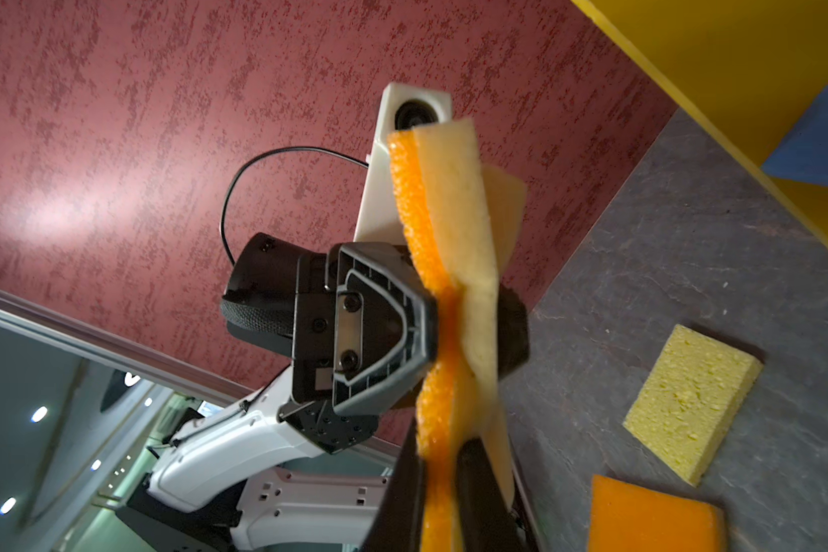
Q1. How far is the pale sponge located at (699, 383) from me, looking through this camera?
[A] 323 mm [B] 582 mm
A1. [A]

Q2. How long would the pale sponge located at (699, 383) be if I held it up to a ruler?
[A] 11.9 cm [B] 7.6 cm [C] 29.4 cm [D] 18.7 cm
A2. [A]

